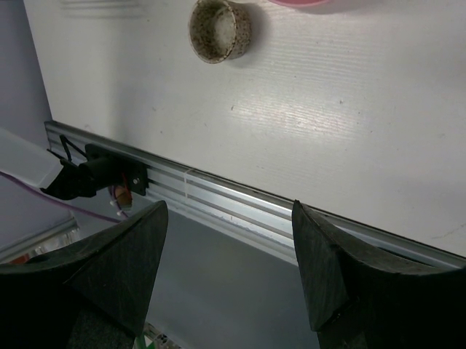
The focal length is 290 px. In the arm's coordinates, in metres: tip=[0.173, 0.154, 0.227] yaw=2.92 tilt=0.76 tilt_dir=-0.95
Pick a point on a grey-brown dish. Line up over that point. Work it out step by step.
Grey-brown dish: pixel (220, 22)
Going straight down, the gripper lands at: (351, 126)
Error right in the picture: about -0.171 m
Error up in the picture: about 0.111 m
Picture right, in the arm's axes = (cos(yaw), sin(yaw)) = (cos(2.92), sin(2.92)) = (-0.976, 0.220)
Picture up, in the arm's axes = (-sin(yaw), cos(yaw)) = (-0.220, -0.976)
Move = error right * picture right + error up * picture up = -0.171 * (-0.976, 0.220) + 0.111 * (-0.220, -0.976) = (0.142, -0.146) m
New position = tip + move = (0.173, 0.154) + (0.142, -0.146) = (0.315, 0.008) m
Distance to move = sqrt(0.142^2 + (-0.146)^2) = 0.204 m
Lined up to begin with (within 0.02 m)? 0.204 >= 0.02, so no
